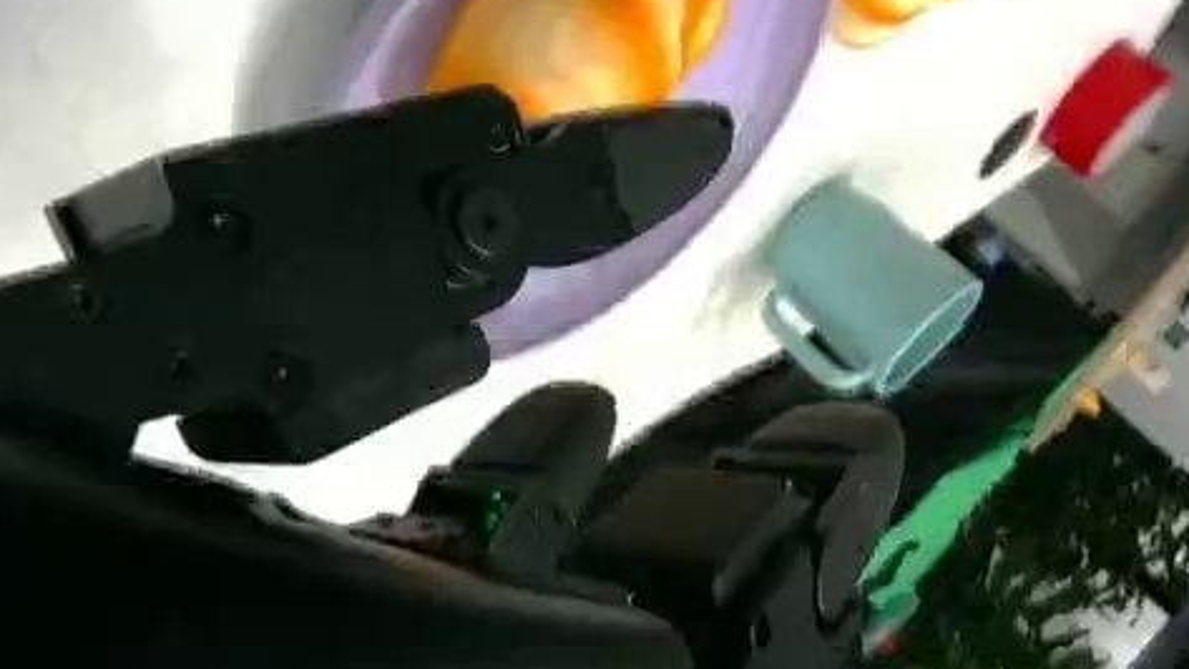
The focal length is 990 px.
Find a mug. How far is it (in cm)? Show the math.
Position in the image: (858, 285)
Edge pixels: (775, 235), (935, 358)
Span in pixels = √((935 - 775)² + (358 - 235)²) = 202 px
Actual span ≈ 11.1 cm
Distance from the camera = focal length · actual span / span in pixels = 990 · 11.1 / 202 = 54.4 cm
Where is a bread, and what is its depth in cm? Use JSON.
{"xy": [607, 13], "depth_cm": 25.5}
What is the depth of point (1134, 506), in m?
4.10
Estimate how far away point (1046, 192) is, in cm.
214.3
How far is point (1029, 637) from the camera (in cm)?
426.9
